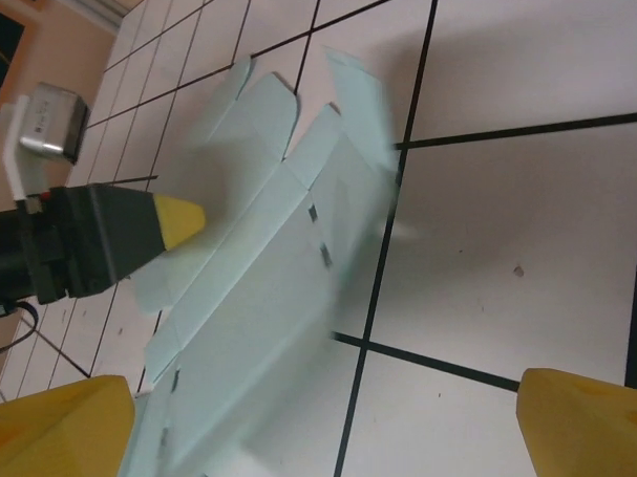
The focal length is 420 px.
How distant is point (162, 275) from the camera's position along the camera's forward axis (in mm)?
343

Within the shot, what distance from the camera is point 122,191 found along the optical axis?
0.24 metres

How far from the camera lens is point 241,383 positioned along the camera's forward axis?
0.24m

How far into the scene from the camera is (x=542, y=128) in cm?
16.6

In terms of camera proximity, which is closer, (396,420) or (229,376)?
(396,420)

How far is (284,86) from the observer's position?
29.9 centimetres

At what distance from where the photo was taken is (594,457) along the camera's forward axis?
6.9 centimetres

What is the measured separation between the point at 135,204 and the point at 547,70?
220mm

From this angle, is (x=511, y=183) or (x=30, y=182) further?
(x=30, y=182)

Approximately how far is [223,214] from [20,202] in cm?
12.4

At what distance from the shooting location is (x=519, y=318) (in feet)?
0.50

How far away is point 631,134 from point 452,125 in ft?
0.23

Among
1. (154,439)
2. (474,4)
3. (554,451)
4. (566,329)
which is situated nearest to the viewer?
(554,451)

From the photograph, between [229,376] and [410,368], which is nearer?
[410,368]

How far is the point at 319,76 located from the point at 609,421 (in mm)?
253

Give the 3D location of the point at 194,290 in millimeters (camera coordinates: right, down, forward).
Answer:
(-91, 39, 303)

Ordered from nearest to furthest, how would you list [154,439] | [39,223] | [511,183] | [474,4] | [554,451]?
1. [554,451]
2. [511,183]
3. [474,4]
4. [39,223]
5. [154,439]

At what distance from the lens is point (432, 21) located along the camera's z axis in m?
0.22

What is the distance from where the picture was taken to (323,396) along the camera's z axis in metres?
0.20

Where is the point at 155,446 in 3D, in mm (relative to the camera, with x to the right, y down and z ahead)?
(-113, 144, 282)

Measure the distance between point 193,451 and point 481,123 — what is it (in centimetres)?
24.7

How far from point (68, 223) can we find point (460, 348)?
0.22 m

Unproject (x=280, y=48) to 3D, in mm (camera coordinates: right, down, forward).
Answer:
(-29, -146, 318)
